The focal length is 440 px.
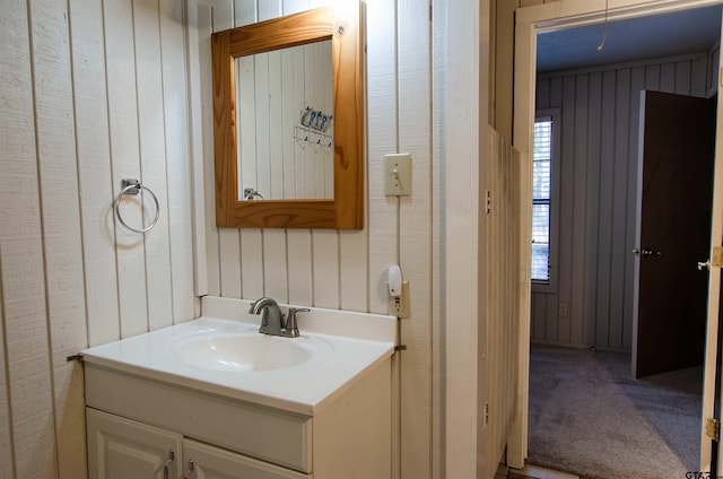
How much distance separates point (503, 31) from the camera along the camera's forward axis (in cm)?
204

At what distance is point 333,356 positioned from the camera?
129cm

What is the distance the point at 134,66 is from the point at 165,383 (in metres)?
1.03

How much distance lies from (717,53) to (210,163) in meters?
3.51

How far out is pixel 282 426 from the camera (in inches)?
39.8

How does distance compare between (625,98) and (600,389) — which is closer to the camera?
(600,389)

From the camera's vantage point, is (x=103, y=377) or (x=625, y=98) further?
(x=625, y=98)

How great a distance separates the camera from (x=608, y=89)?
365 cm

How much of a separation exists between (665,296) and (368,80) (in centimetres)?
291

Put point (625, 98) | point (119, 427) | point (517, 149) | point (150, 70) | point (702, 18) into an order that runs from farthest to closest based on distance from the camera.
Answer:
point (625, 98)
point (702, 18)
point (517, 149)
point (150, 70)
point (119, 427)

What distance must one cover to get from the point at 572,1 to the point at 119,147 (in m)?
1.90

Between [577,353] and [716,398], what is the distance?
1821 millimetres

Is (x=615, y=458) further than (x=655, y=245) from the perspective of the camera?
No

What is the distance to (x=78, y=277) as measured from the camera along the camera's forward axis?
1.34 metres

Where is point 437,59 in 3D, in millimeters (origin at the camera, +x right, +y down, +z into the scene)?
(228, -539, 1328)

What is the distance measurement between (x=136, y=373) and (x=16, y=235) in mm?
490

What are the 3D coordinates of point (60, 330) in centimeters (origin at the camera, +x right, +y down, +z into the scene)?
(-88, 27, 130)

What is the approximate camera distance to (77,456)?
53.6 inches

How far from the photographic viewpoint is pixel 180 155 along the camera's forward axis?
165cm

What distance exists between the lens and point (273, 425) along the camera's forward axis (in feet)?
3.36

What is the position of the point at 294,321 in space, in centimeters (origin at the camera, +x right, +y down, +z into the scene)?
(-23, 28, 149)

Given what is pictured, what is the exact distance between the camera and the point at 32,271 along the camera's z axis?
4.04ft

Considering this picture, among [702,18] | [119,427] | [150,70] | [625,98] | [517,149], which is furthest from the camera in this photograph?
[625,98]
